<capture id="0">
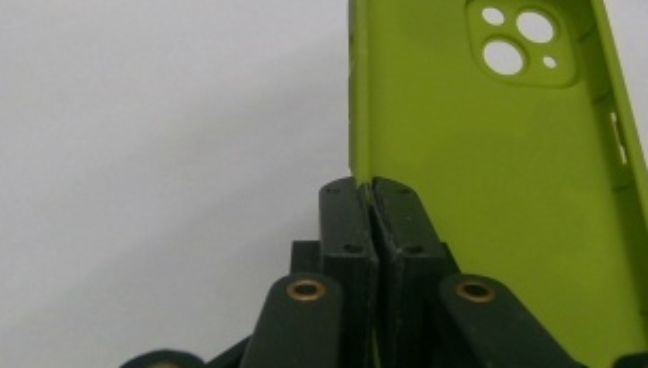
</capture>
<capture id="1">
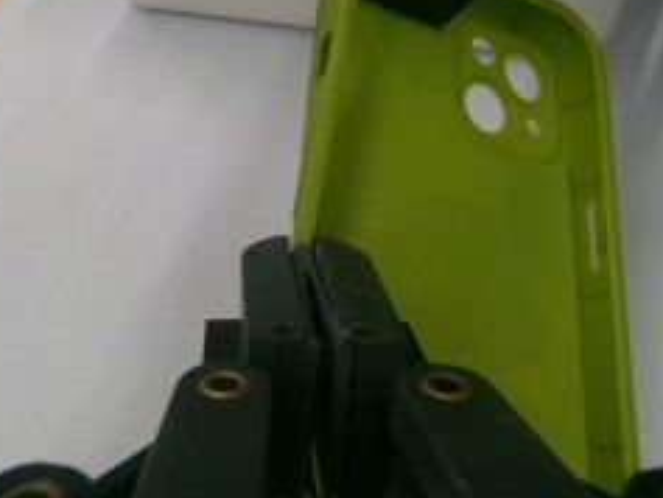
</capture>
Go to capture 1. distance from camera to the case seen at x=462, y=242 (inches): 5.3
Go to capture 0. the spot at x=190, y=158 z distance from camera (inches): 8.4
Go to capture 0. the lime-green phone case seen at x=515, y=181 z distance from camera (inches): 4.2
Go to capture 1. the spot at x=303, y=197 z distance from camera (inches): 4.2
